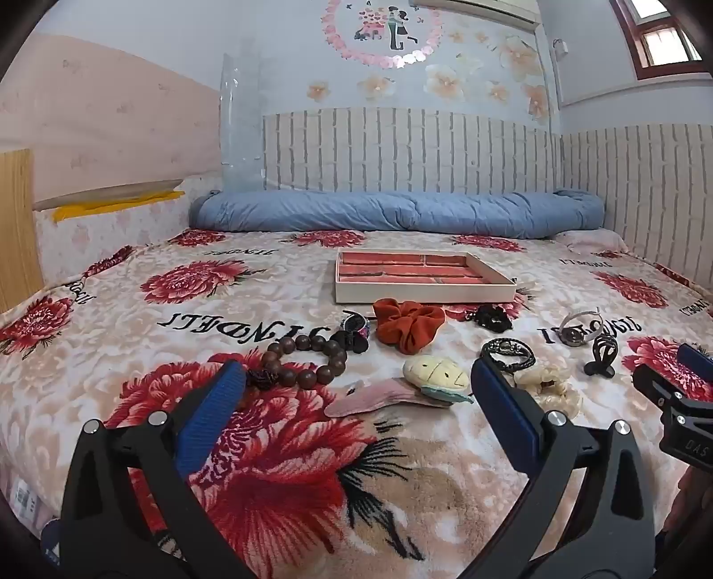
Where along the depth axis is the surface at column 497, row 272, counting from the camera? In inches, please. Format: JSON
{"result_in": 20.4}
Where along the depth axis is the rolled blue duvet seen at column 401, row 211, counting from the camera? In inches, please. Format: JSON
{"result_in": 41.7}
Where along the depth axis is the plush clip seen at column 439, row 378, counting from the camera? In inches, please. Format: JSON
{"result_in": 8.5}
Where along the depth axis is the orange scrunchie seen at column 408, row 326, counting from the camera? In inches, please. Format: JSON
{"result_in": 12.7}
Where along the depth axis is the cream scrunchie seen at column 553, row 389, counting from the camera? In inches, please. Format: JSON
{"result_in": 8.2}
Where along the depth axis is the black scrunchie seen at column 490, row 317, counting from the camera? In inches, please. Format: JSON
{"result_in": 14.8}
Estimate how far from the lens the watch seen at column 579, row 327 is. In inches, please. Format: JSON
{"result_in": 13.8}
